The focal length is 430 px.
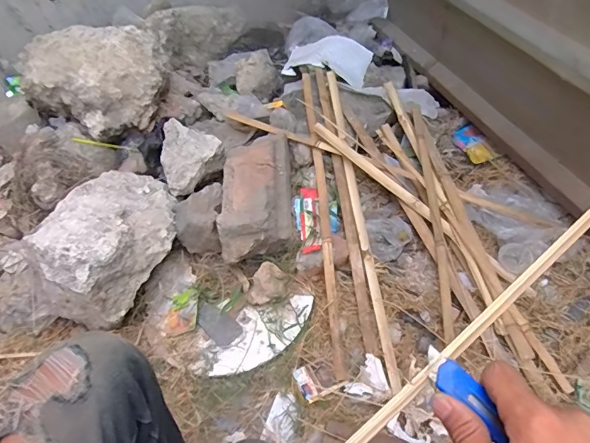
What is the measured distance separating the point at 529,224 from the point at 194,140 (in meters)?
0.825

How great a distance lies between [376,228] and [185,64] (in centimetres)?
86.0

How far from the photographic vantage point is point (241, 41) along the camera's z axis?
57.97 inches

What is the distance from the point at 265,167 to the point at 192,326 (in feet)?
1.271

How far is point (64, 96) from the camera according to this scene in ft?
3.807

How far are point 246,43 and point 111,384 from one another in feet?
4.283

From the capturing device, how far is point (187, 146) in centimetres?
108.0

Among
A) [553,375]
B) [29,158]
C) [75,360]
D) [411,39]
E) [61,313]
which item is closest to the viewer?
[75,360]

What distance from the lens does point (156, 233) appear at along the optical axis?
3.076 ft

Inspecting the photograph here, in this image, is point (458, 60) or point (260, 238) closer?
point (260, 238)

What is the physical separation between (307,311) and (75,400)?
572 mm

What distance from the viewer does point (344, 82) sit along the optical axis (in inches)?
50.95

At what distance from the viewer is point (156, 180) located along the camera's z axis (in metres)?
1.060

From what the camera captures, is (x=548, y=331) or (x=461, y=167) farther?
(x=461, y=167)

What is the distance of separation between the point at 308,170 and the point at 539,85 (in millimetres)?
578

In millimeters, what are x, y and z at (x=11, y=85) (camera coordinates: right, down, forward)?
(-890, -427, 1383)

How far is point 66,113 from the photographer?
47.81 inches

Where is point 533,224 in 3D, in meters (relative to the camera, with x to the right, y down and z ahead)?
(0.544, 0.007, 0.960)

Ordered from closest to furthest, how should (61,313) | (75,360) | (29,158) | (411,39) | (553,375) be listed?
(75,360) → (553,375) → (61,313) → (29,158) → (411,39)

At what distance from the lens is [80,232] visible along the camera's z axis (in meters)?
0.841

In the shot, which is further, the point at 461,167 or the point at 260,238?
the point at 461,167

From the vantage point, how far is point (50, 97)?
45.96 inches

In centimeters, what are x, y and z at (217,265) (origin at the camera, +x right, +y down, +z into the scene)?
(-17.9, 10.2, 100.4)
